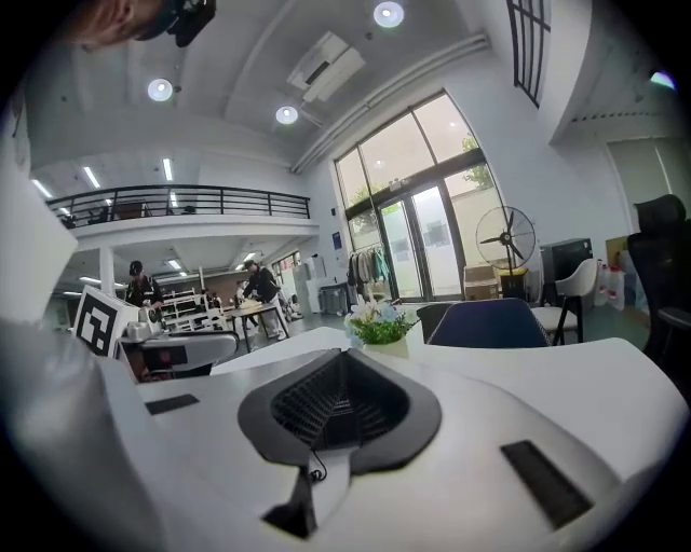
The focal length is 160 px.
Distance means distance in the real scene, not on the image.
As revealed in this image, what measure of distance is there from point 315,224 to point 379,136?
310.3 centimetres

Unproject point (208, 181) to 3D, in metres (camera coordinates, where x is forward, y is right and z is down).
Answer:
(3.174, -3.522, -2.339)

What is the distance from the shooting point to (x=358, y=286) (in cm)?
412.7

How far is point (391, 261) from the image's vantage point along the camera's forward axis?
3.78 m

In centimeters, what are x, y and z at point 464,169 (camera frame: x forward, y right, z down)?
(234.6, 221.3, -190.3)

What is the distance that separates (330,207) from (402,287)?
9.642 ft

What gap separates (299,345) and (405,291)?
3383 mm

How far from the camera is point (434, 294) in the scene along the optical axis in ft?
10.31

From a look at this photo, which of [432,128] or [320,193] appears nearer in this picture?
[432,128]

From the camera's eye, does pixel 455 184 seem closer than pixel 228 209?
Yes

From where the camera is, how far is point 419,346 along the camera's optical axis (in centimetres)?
44.9

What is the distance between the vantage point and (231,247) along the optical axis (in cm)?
434.9

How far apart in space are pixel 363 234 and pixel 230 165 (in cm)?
429.5

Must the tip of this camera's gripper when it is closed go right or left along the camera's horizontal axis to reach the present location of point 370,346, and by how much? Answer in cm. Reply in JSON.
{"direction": "right", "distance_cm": 7.1}

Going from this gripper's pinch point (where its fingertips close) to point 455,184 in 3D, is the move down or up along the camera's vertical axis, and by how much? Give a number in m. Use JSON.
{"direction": "up", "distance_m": 1.714}

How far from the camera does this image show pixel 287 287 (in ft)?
23.05

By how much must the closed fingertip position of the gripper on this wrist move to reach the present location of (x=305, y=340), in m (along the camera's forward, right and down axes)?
(0.620, -0.183, 0.268)

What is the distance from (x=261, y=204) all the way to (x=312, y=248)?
2.07 m

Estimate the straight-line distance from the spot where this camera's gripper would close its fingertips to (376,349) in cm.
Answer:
31.4

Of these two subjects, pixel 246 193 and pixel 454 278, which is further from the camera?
pixel 246 193

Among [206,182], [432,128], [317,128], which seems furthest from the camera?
[317,128]

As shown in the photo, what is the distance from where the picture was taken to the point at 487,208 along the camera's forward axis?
2237mm

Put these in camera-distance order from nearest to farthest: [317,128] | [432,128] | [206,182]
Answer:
[432,128] < [206,182] < [317,128]

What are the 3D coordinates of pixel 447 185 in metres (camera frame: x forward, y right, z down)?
(2.661, 1.977, -1.673)

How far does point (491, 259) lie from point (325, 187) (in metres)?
4.51

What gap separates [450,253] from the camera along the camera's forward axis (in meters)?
2.82

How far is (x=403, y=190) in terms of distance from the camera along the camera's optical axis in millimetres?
3249
